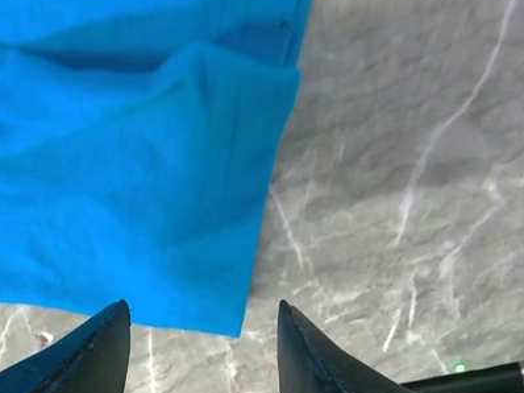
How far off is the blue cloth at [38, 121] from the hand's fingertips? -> 8 cm
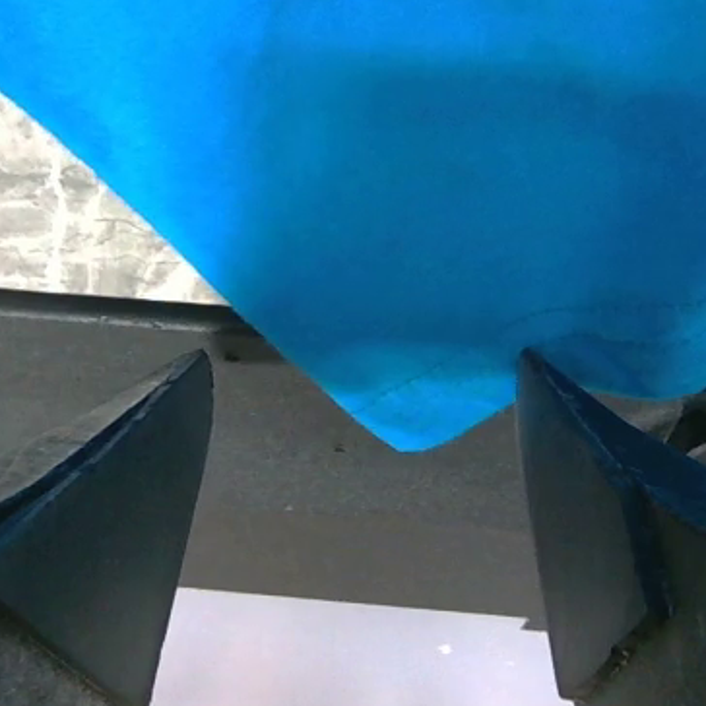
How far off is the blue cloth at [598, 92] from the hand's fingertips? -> 7 cm
